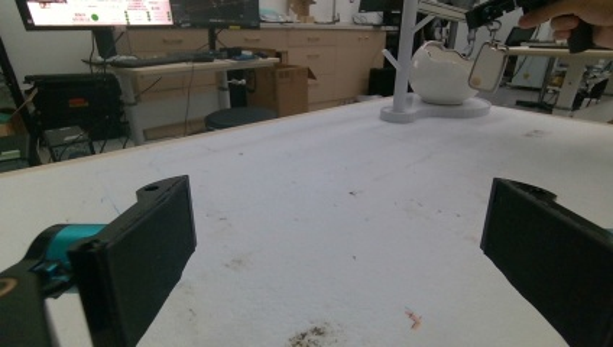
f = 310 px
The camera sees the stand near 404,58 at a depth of 0.49m.
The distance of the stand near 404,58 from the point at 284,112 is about 1.95m.
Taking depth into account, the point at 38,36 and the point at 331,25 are 2.35m apart.
